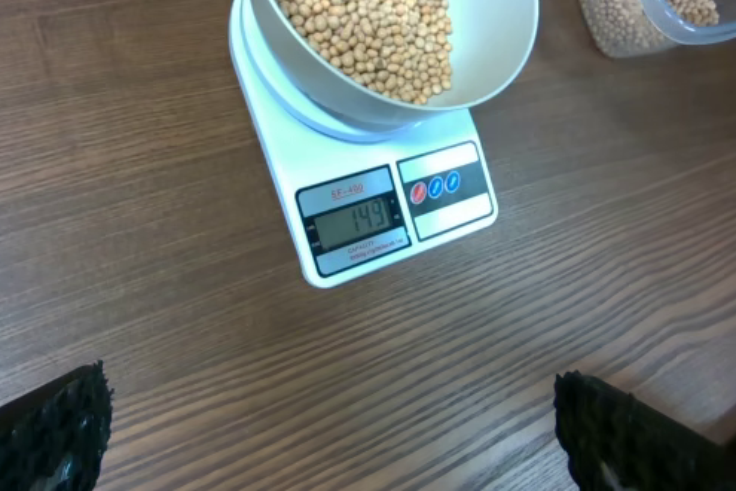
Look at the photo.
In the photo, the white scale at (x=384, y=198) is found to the right of the gripper.
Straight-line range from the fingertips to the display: 8 in.
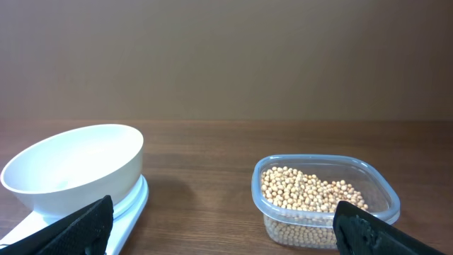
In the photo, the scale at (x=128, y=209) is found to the left of the gripper.
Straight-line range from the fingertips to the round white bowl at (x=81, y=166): 14 in.
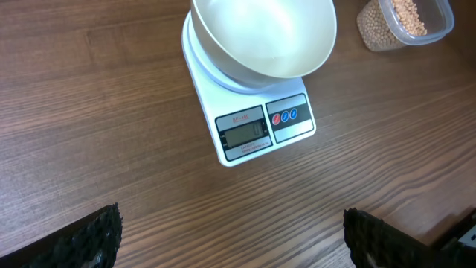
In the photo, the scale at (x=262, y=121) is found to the right of the gripper.
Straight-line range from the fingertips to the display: 8 in.
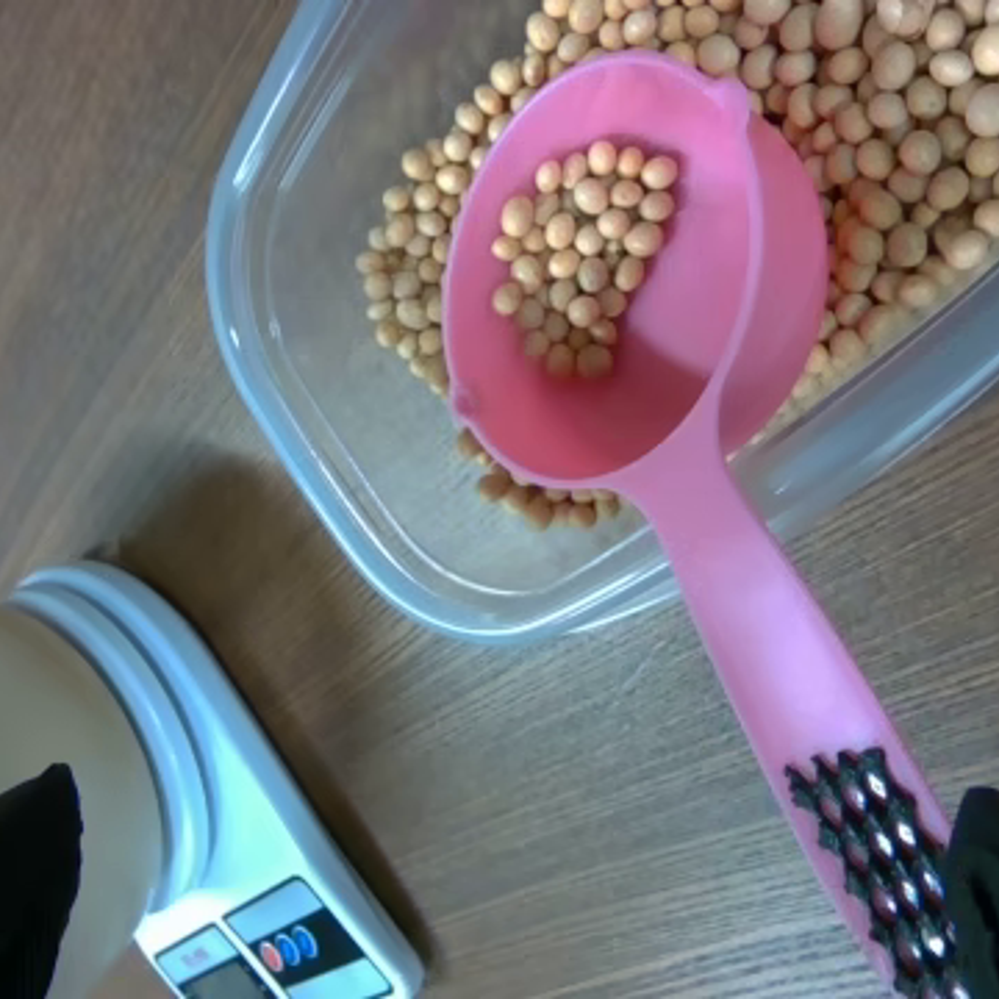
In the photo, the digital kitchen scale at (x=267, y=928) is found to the left of the gripper.
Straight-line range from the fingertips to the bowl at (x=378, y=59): 6 in.
